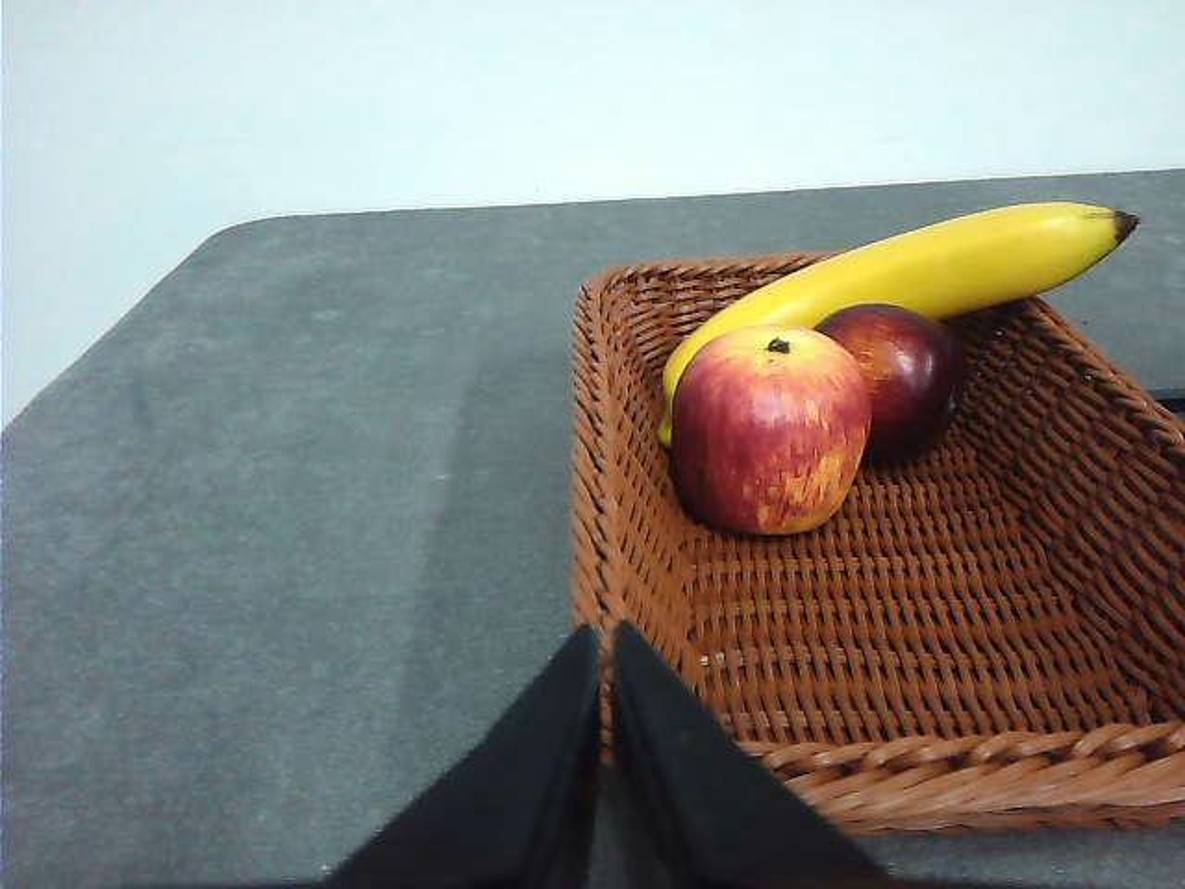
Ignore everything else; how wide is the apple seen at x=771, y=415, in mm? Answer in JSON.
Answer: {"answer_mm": 67}
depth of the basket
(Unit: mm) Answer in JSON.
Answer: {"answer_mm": 265}
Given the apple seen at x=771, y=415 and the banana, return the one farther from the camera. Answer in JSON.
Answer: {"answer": "banana"}
